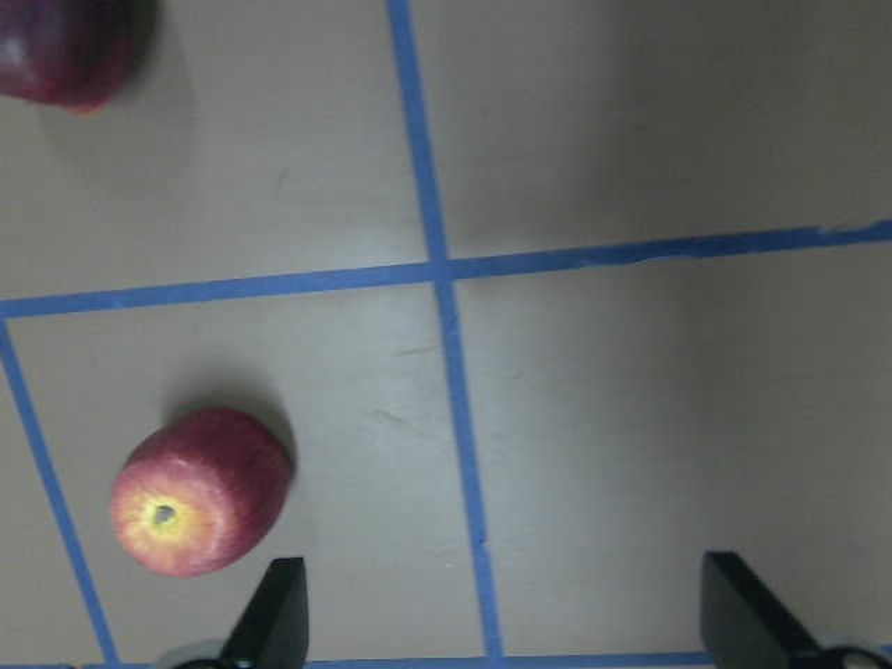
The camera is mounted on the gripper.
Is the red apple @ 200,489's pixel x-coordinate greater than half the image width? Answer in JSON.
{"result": "no"}

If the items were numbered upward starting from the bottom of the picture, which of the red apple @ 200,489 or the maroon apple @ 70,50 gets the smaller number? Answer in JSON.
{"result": "the red apple"}

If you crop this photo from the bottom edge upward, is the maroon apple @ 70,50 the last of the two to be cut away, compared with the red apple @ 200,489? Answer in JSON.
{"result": "yes"}

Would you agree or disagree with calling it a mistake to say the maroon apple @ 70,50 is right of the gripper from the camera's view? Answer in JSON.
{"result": "agree"}

